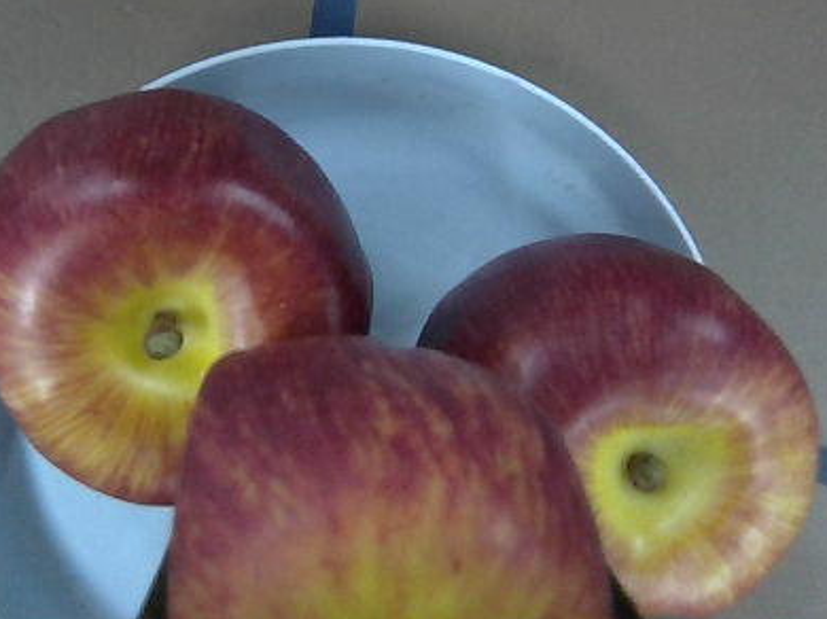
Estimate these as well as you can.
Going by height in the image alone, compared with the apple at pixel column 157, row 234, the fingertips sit lower.
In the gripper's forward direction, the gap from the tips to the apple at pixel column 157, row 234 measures 0.4 inches.
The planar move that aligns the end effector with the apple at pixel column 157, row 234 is 1.4 inches to the left and 2.1 inches up.
